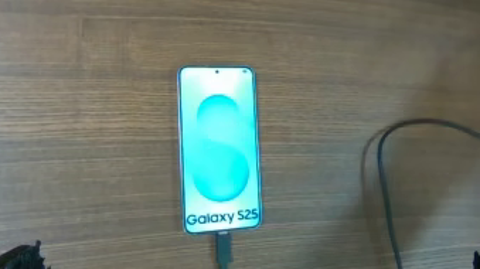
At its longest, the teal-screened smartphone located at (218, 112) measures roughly 14 centimetres.
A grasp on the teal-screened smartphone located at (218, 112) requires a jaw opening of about 7 centimetres.
